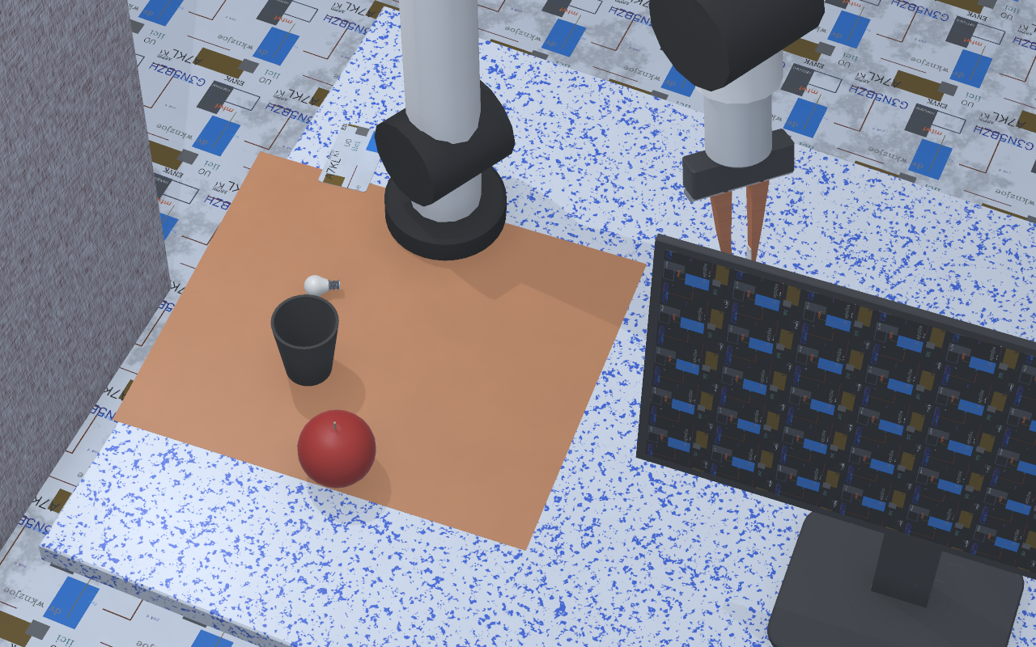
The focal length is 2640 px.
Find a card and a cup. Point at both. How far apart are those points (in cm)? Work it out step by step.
Card: at (351, 158), depth ≈ 285.5 cm
Cup: at (306, 337), depth ≈ 269.0 cm
Difference in the image plane ≈ 19.6 cm
Depth difference = 285.5 - 269.0 = 16.5 cm
Total distance = √(difference in the image plane² + depth difference²) = √(19.6² + 16.5²) = 25.6 cm
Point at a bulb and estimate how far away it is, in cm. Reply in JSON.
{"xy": [320, 285], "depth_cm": 273.0}
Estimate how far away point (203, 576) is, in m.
2.54
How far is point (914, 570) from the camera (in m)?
2.48
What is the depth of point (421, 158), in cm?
264.8
